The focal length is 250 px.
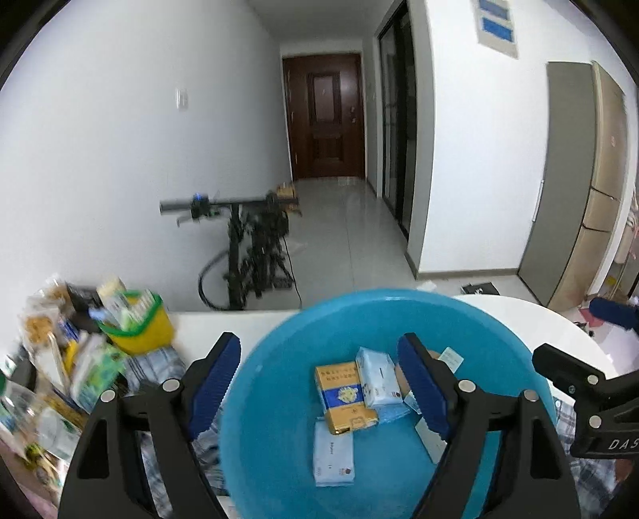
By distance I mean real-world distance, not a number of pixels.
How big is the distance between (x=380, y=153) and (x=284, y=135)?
4.760ft

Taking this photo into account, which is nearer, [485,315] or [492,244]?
[485,315]

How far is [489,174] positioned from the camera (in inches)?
46.25

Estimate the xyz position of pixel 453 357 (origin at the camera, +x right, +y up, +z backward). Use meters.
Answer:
(0.155, -0.102, -0.240)

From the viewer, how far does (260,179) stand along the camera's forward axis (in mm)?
2205

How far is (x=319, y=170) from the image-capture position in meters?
3.854

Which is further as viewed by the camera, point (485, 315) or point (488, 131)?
point (488, 131)

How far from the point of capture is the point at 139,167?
0.661 meters

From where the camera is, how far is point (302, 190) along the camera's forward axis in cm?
350.2

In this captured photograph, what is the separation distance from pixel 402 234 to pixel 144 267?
2092 mm

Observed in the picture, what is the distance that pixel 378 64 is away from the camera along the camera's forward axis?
82.03 inches

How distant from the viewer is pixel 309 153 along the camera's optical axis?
3689 millimetres

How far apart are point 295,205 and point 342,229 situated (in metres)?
1.515

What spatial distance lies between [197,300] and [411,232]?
4.858 ft

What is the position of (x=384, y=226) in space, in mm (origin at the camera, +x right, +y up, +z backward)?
(655, 427, -2369)

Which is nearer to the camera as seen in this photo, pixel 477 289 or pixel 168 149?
pixel 168 149

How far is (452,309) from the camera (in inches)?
11.11

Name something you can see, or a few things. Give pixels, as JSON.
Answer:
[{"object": "unsorted clutter", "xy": [72, 379]}]
